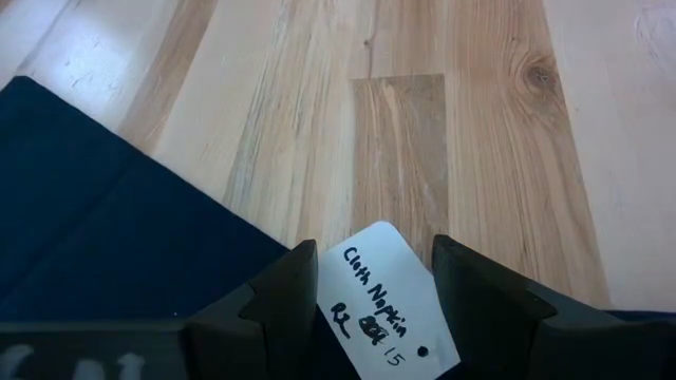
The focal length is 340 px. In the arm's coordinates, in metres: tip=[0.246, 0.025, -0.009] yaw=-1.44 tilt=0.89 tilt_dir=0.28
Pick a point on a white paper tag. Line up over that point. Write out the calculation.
White paper tag: at (376, 289)
Going straight down, the gripper lands at: (374, 256)
Error right in the picture ≈ 0.000 m
Error up in the picture ≈ -0.011 m
Picture right, in the arm's axes = (cos(yaw), sin(yaw)) = (cos(-1.44), sin(-1.44)) = (0.130, -0.991)
Picture up, in the arm's axes = (-sin(yaw), cos(yaw)) = (0.991, 0.130)
Move = error right · picture right + error up · picture up = 0.000 · (0.130, -0.991) + (-0.011) · (0.991, 0.130) = (-0.011, -0.001) m
Goal = tip + move = (0.246, 0.025) + (-0.011, -0.001) = (0.235, 0.024) m
Length of the move = √((-0.011)² + (-0.001)²) = 0.011 m
Lined up before moving (within 0.02 m)? 0.011 < 0.02, so yes
